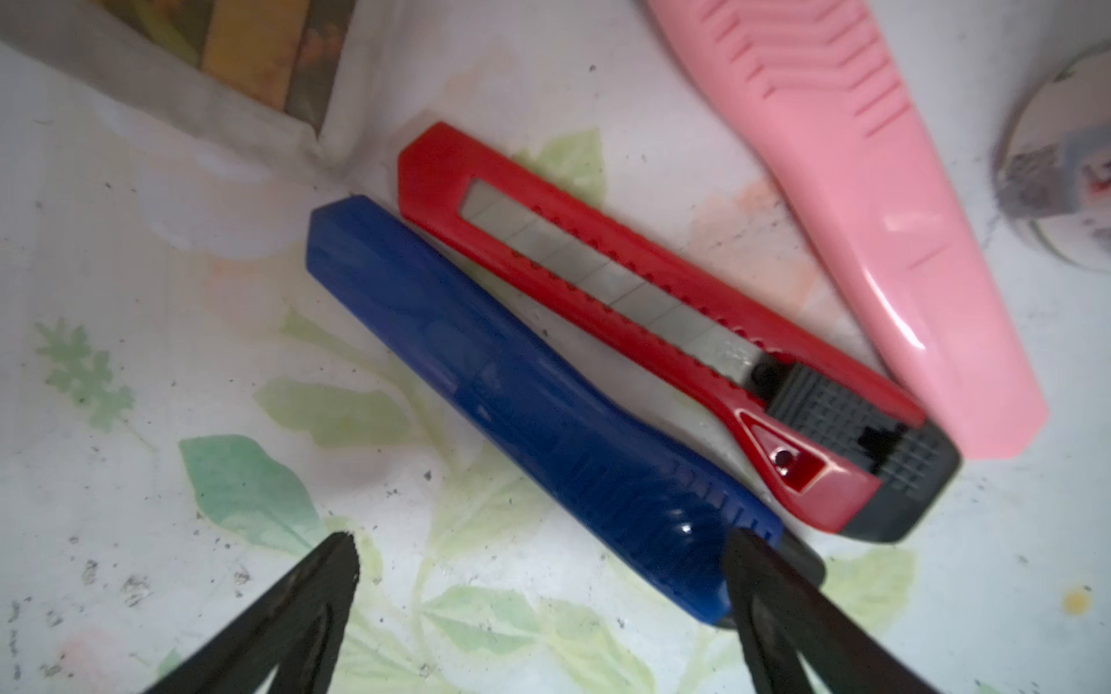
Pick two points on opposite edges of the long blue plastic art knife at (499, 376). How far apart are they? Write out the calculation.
Physical size ≈ 12.6 cm
Edges: (310, 226), (722, 554)
Size in the image = √((722 − 310)² + (554 − 226)²) = 527 px
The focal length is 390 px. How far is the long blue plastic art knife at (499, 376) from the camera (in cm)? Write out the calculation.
Distance = focal length × physical size ÷ size in the image = 390 × 12.6 ÷ 527 = 9.3 cm
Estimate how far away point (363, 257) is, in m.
0.10
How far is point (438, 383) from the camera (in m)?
0.10
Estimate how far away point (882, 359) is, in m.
0.10
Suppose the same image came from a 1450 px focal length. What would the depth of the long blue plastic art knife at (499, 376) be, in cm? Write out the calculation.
Distance = focal length × physical size ÷ size in the image = 1450 × 12.6 ÷ 527 = 34.7 cm
